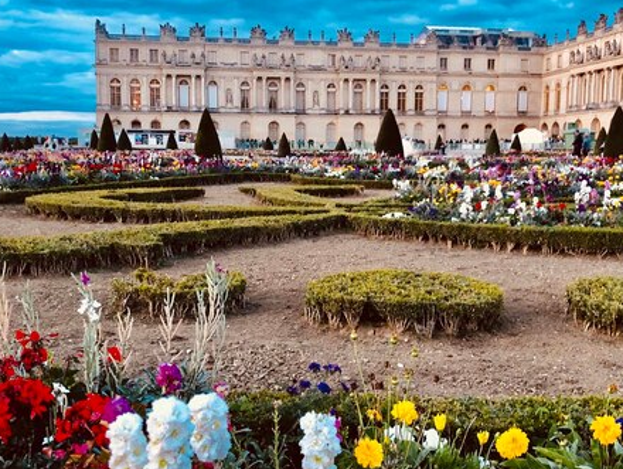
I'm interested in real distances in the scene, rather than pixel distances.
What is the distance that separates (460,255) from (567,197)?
426cm

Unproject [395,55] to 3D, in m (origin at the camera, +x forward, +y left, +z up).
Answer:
(56.13, -6.48, 13.73)

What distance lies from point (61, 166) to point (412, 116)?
44.2 metres

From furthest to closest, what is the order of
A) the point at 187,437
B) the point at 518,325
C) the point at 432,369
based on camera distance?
the point at 518,325 → the point at 432,369 → the point at 187,437

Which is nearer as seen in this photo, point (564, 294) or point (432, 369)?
point (432, 369)

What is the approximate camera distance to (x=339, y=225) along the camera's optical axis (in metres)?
9.15

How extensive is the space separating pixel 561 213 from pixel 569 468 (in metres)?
6.67

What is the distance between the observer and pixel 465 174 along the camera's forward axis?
13819 millimetres

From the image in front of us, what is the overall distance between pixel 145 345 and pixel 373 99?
52.7 metres

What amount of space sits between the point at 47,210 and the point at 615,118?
15659mm

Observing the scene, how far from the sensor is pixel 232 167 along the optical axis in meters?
19.1

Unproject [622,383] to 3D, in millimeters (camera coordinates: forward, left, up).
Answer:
(3875, -1656, -792)

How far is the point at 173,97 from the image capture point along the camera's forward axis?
53865mm

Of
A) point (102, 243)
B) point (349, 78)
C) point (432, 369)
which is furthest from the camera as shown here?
point (349, 78)

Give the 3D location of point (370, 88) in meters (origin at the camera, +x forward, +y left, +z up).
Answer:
(55.65, -4.48, 11.13)

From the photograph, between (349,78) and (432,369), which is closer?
(432,369)

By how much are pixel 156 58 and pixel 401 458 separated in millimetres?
54509

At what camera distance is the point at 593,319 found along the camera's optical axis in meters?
4.82

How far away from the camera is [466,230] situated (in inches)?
313

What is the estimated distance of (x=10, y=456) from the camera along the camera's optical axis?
7.00 feet

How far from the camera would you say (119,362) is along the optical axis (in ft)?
9.29

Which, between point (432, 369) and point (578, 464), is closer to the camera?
point (578, 464)

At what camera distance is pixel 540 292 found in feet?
19.2
